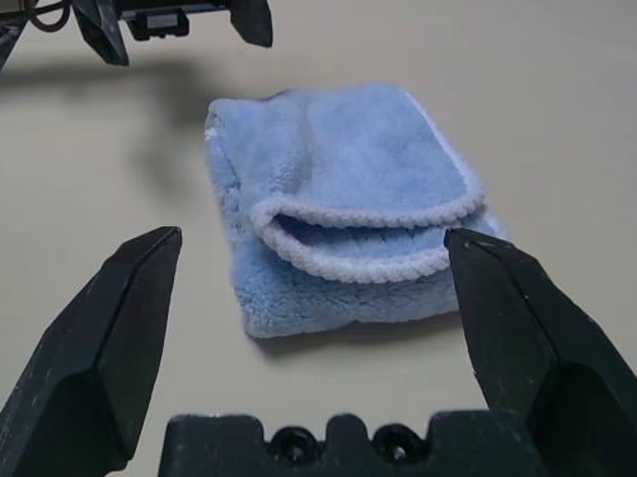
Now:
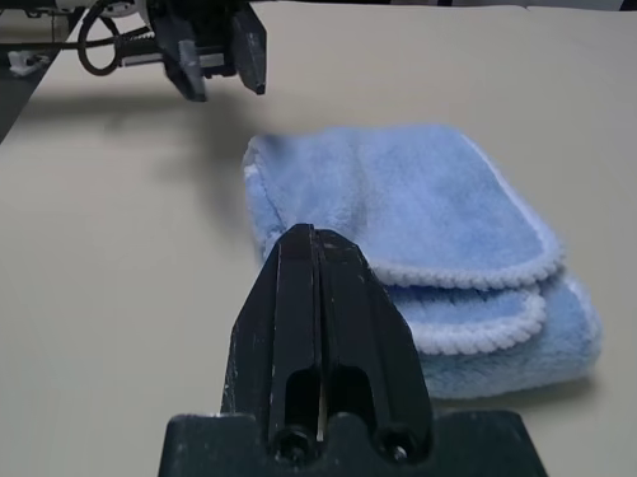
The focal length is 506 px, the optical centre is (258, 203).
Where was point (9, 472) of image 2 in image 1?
[12, 281]
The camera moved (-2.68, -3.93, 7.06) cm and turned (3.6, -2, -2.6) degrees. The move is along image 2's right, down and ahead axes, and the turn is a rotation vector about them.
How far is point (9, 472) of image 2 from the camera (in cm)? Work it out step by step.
Match in image 1: (12, 281)
Lens distortion: small
Without the rotation = (12, 281) rotated by (-3.6, 2, 2.6) degrees = (27, 301)
Shift in y = 301 - 472 = -171 px
Pixels from centre = 301 - 203 = 98 px
Depth = (focal length · move down - pixels from centre · move ahead) / shift = (506 · (-3.93) - 98 · 7.06) / (-171) = (-1988.58 - 691.88) / (-171) = -2680.46 / (-171) = 15.7 cm
